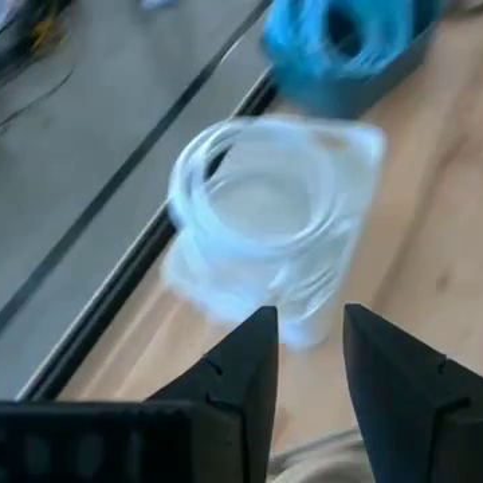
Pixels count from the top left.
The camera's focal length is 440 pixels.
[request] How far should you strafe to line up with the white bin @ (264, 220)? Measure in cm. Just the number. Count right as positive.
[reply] -1.4
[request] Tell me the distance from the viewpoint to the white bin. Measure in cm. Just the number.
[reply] 39.8
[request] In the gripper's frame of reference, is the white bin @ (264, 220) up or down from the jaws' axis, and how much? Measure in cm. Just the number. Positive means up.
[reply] -5.9
